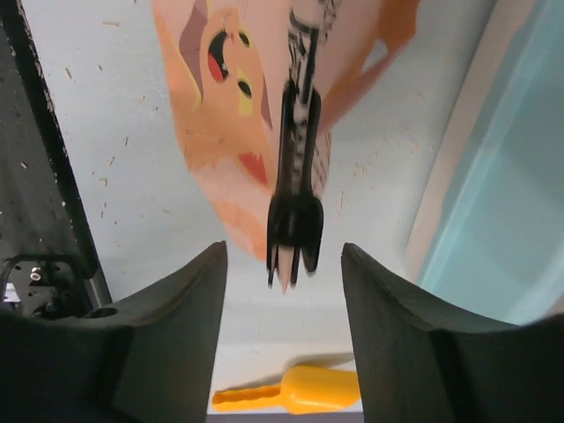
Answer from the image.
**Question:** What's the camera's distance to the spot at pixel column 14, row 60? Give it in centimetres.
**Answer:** 26 centimetres.

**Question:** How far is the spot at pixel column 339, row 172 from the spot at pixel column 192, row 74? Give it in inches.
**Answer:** 7 inches.

